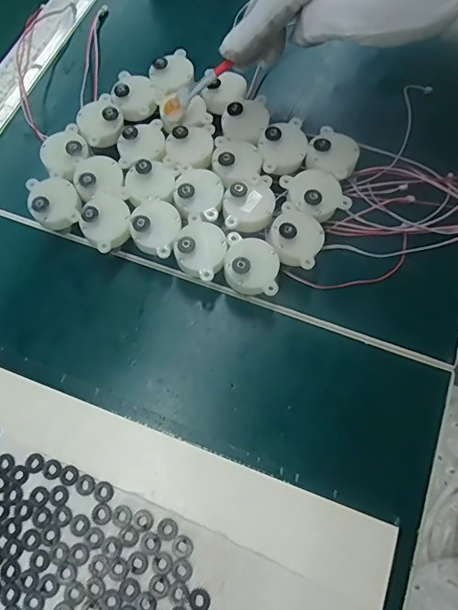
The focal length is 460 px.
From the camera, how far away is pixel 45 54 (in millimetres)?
377

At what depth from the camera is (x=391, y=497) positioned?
250mm

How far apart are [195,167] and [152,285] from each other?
8.2 cm

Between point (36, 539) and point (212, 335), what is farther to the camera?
point (212, 335)

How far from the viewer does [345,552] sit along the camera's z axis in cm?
23.9

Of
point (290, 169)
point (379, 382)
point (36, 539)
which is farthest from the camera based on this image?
point (290, 169)

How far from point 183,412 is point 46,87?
0.950 ft

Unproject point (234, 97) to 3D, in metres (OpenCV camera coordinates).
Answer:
(0.003, -0.143, 0.323)

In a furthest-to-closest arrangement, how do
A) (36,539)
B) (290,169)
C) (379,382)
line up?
(290,169)
(379,382)
(36,539)

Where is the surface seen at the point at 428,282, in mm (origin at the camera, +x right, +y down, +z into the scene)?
(123, -14, 301)

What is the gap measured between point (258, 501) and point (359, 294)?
0.449ft

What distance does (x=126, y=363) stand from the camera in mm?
275

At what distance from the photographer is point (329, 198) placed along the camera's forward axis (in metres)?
0.29

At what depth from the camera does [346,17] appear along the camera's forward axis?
250 millimetres

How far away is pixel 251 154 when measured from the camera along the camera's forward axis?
0.31 metres

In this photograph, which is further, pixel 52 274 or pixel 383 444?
pixel 52 274

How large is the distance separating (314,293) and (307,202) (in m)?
0.06

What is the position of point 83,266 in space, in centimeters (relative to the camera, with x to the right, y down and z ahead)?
(-9.6, -2.5, 29.9)

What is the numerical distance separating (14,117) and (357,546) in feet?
1.22

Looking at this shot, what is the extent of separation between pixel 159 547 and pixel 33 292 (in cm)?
17.1

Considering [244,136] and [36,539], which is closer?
[36,539]

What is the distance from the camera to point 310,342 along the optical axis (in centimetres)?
28.4

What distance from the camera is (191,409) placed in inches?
10.47
